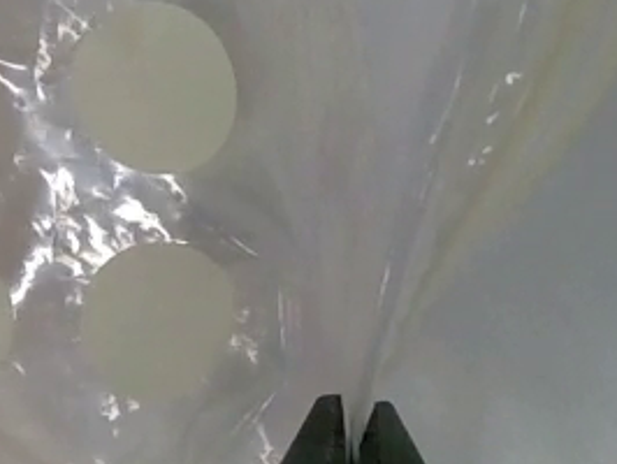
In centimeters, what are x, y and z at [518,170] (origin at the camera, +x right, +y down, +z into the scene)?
(3.6, -1.0, 15.5)

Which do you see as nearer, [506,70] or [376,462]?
[376,462]

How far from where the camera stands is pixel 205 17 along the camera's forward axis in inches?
6.17

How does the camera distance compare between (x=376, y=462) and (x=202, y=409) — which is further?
(x=202, y=409)

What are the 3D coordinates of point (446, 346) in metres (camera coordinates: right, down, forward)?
(0.026, 0.022, 0.169)

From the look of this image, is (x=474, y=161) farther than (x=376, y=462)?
Yes

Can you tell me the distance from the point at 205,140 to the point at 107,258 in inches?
1.07

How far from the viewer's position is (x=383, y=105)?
0.159 m

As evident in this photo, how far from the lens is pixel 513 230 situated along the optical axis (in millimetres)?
158

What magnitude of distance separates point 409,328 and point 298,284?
0.023 meters

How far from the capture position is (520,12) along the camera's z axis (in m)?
0.148

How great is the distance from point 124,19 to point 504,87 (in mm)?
64

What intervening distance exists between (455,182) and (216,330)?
50 mm

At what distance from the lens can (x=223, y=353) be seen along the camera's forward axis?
0.544ft

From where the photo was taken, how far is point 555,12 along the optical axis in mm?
146

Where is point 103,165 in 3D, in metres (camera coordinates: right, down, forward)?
(-0.035, -0.011, 0.160)

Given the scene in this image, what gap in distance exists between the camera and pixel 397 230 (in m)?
0.163

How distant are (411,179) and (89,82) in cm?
5.7

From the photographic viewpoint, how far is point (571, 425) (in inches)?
6.41

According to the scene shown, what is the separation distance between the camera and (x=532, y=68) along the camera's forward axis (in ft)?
0.492
